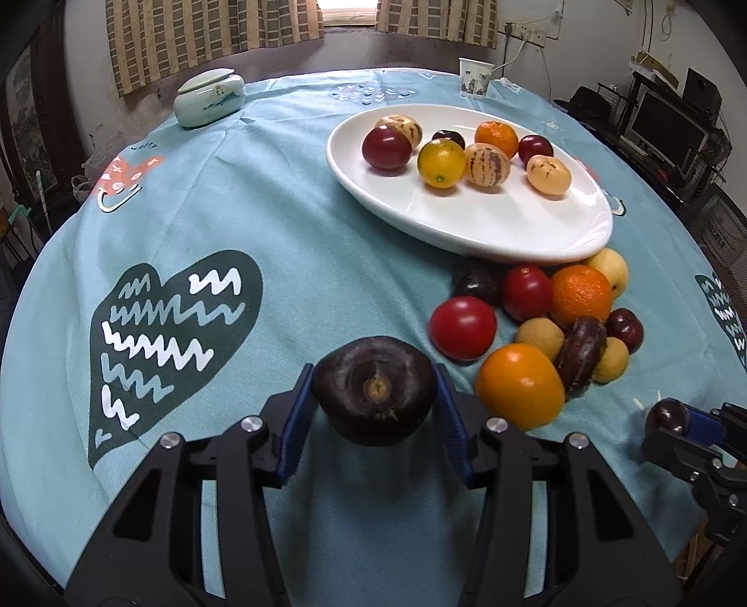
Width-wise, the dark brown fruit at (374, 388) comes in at 4.6 cm.
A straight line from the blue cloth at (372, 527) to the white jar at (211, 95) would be 55.0 cm long.
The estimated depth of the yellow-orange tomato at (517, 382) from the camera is 9.9 cm.
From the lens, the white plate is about 19.4 cm away.
